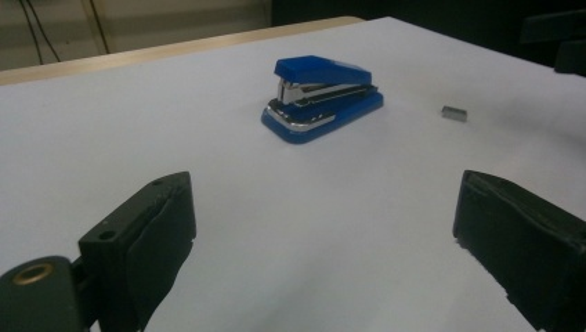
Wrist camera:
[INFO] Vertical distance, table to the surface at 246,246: 0.0 cm
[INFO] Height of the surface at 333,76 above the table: 4.4 cm
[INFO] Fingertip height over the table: 7.8 cm
